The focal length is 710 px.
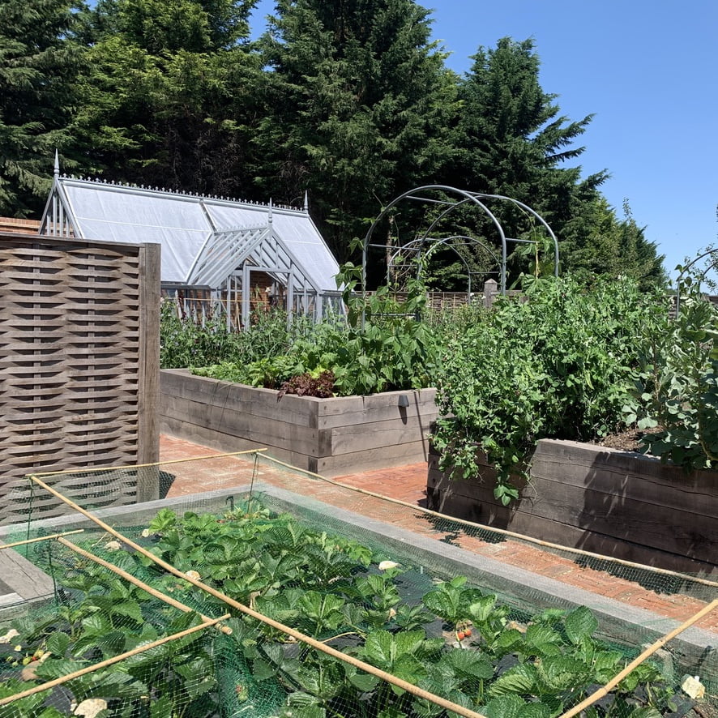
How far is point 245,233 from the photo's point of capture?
596 inches

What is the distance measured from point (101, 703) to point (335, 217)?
2459 cm

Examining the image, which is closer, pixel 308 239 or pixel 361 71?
pixel 308 239

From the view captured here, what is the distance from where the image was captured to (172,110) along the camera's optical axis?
2638 centimetres

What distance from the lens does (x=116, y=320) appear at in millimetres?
4102

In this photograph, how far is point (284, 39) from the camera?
2709 centimetres

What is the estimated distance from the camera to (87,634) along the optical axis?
2.17 metres

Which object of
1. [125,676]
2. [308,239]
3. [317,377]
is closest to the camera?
[125,676]

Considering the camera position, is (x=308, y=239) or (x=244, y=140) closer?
(x=308, y=239)

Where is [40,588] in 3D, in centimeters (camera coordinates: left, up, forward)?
(114, -82, 254)

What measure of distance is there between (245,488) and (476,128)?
24336mm

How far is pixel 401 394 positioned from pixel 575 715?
467 cm

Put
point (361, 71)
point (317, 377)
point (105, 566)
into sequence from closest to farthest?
point (105, 566)
point (317, 377)
point (361, 71)

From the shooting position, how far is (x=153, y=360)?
423 cm

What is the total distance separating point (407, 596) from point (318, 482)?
108 cm

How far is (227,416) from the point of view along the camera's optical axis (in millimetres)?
6613

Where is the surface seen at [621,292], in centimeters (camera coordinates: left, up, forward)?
(-176, 45, 477)

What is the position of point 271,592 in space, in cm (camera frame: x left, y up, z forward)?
(30, -81, 246)

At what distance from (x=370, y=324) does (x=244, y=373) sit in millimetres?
1418

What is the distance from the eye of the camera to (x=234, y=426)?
6.53 meters

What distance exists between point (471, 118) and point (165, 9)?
40.6 feet

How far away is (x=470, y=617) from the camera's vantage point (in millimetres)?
2328

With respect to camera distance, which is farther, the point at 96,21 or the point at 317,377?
the point at 96,21
